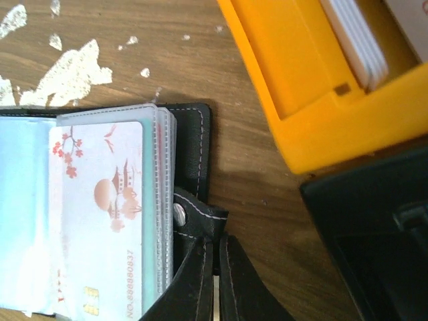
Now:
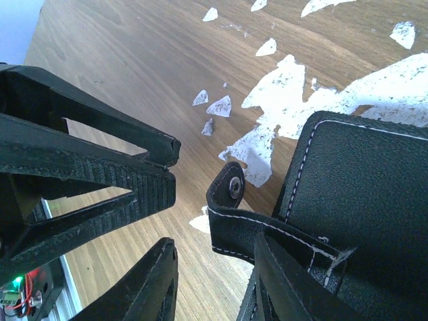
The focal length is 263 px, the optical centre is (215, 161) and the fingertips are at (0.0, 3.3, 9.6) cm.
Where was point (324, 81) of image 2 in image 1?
[24, 86]
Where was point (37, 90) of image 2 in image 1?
out of view
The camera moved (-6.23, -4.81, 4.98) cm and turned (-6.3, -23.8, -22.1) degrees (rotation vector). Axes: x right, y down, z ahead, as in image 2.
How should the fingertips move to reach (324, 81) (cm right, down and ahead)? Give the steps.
Same point in image 1: (24, 86)
Lens distortion: small
With the camera's turn undone = (24, 86) rotated by (6.3, 23.8, 22.1) degrees = (191, 28)
Shift in x = 191 - 324 = -133 px
Pixels from centre = 191 - 215 = -24 px
Depth = (focal length * move right - pixels from centre * move ahead) / shift = (263 * (-6.23) - (-24) * 4.98) / (-133) = (-1638.49 - (-119.52)) / (-133) = -1518.97 / (-133) = 11.4 cm
Right of the camera = (x - centre x) * depth / focal length = (324 - 215) * 11.4 / 263 = 4.7 cm
Down from the camera = (y - centre y) * depth / focal length = (81 - 161) * 11.4 / 263 = -3.5 cm
Offset = (right, down, depth) - fingertips = (4.7, -3.5, 11.4) - (0.0, 3.3, 9.6) = (4.7, -6.8, 1.8) cm
Would the fingertips close on that exact spot? no
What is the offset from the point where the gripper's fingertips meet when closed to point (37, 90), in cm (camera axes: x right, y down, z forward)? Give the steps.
Same point in image 1: out of view, so can't triangulate
Depth by eye: about 11.4 cm
Right of the camera = (x - centre x) * depth / focal length = (37 - 215) * 11.4 / 263 = -7.7 cm
Down from the camera = (y - centre y) * depth / focal length = (90 - 161) * 11.4 / 263 = -3.1 cm
Offset = (right, down, depth) - fingertips = (-7.7, -3.1, 11.4) - (0.0, 3.3, 9.6) = (-7.7, -6.4, 1.8) cm
Would the fingertips close on that exact spot? no
